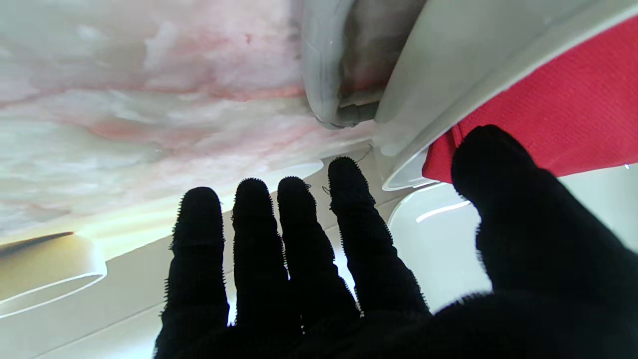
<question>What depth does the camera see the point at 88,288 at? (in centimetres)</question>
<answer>26.2</answer>
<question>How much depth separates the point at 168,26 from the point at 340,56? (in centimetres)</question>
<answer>4.0</answer>
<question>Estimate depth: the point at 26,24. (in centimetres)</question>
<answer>8.7</answer>
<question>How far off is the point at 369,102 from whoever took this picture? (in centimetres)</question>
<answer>20.3</answer>
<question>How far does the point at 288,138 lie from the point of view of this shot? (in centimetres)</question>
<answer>22.8</answer>
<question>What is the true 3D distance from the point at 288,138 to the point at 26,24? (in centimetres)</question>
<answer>15.8</answer>
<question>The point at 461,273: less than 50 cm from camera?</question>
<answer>yes</answer>
